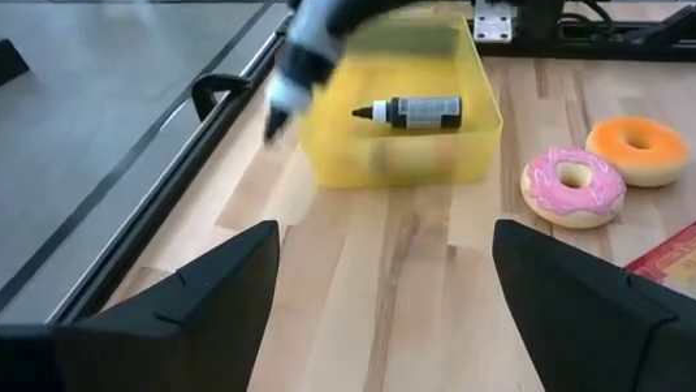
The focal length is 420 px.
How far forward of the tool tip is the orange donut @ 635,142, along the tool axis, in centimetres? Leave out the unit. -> 28.2
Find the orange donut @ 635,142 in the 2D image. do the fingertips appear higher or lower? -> lower
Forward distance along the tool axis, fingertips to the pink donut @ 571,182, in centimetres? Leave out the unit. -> 25.1
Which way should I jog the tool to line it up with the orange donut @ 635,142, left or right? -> right
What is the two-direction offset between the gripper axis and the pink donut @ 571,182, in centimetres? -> right 18.7, down 9.1
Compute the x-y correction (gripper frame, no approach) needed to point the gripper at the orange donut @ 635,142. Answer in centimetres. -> right 25.8, down 6.3
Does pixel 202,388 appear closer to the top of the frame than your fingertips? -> no
